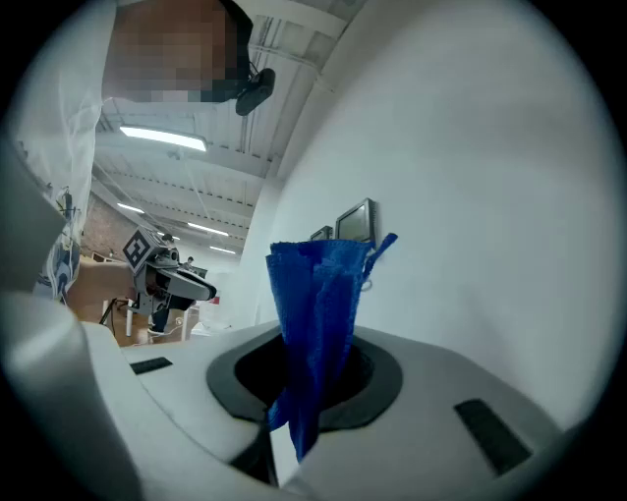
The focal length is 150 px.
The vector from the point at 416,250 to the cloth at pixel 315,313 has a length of 14.1 cm.
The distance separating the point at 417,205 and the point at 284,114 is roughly 218.0 cm.
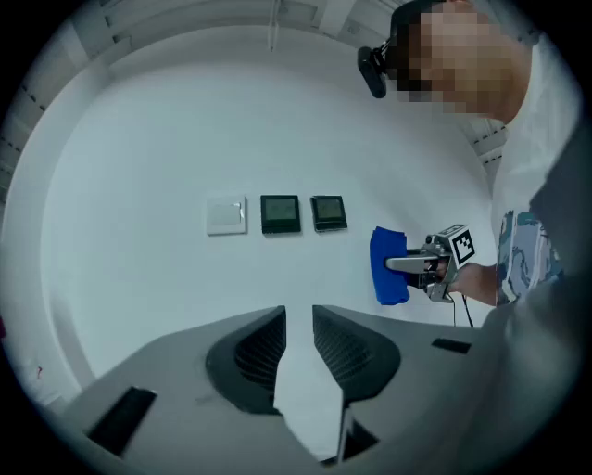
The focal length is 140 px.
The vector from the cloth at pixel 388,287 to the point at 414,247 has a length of 34.4 cm.
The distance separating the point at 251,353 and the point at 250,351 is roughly 0.2 cm.
